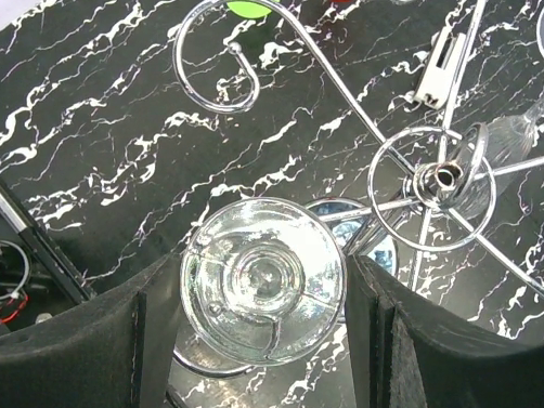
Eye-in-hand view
Of point [271, 345] and point [153, 238], which has the smaller depth?

Point [271, 345]

Range to point [358, 89]?

About 54.3 cm

Find the real distance, not the image one, between point [271, 345] and point [358, 89].

About 46.2 cm

So which is further, point [390, 342] or point [313, 232]?

Point [313, 232]

Depth to point [264, 166], please.

About 52.1 cm

What's the camera's distance to point [320, 369]?

About 46.8 cm

